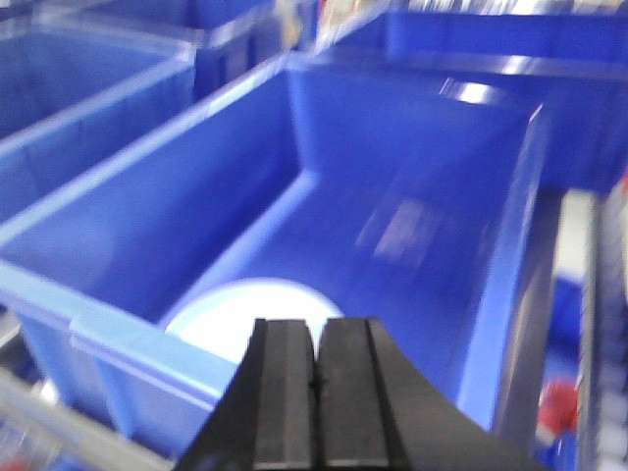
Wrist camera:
The crate near <129, 266> is at a depth of 47 cm.
Of point <267, 178> and point <180, 155>, the shallower in depth is point <180, 155>.
Seen from the camera, point <23, 283> lies at a depth of 33 cm.
Checking point <512, 52> against point <232, 331>, the farther from the camera turns out to be point <512, 52>.
The depth of point <77, 198> is 40 cm.
The camera sees point <485, 220> at a depth of 60 cm.
Measured point to point, point <267, 178> and the crate near <129, 266> are 25 cm apart.
